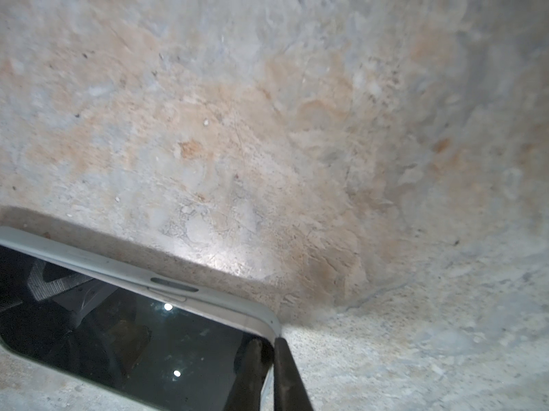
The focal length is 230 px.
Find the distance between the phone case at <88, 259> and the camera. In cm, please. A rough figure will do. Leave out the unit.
10

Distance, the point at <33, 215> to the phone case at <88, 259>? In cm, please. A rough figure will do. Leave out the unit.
4

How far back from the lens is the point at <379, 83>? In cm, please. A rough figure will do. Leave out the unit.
8

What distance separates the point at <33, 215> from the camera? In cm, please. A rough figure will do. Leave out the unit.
11

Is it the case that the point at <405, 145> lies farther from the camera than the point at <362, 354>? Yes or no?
No.

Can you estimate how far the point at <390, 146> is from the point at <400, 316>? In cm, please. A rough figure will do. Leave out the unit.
7

